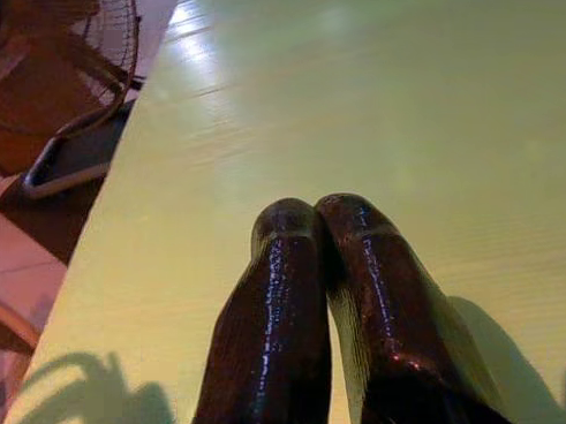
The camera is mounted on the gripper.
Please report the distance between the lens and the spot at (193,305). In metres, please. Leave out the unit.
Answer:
0.209
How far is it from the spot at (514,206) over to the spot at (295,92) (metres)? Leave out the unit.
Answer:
0.159
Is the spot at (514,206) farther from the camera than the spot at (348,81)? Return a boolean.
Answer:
False
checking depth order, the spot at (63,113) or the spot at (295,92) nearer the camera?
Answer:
spot at (295,92)
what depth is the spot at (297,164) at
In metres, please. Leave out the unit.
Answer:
0.245
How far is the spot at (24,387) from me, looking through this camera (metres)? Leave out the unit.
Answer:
0.217
